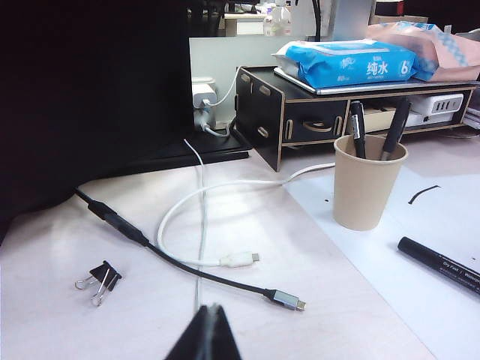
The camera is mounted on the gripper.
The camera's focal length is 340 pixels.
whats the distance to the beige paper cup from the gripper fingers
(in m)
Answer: Around 0.295 metres
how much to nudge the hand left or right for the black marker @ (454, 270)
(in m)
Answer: Right: 0.203 metres
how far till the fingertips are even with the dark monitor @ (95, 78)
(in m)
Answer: Around 0.290 metres
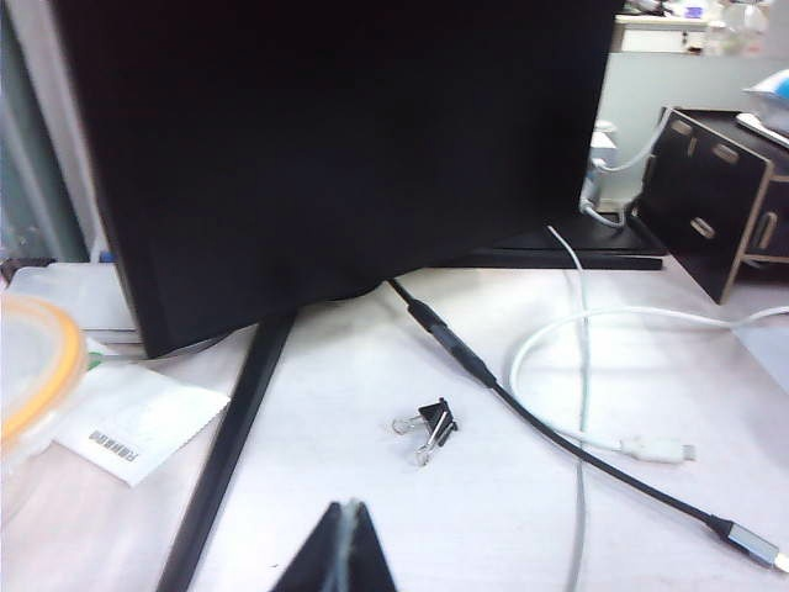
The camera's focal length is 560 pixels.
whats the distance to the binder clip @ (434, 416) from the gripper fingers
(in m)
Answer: Around 0.218 metres
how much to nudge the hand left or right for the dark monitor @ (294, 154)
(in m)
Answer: Left: 0.053 metres
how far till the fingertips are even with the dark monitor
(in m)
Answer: Around 0.238 metres
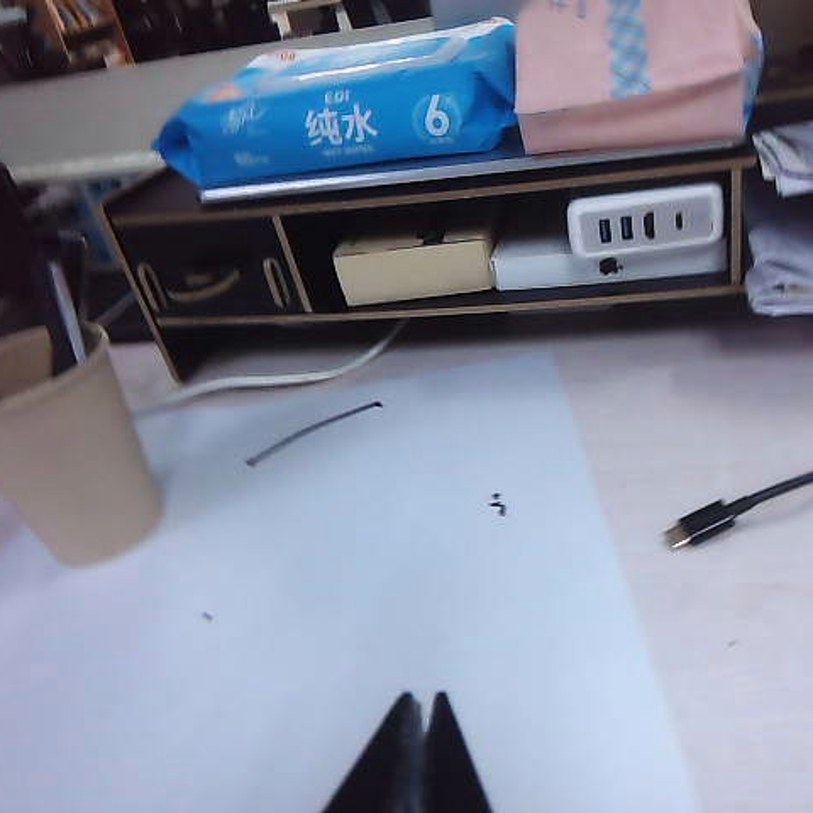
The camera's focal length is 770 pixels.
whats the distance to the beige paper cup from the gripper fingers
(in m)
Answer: Around 0.289 metres
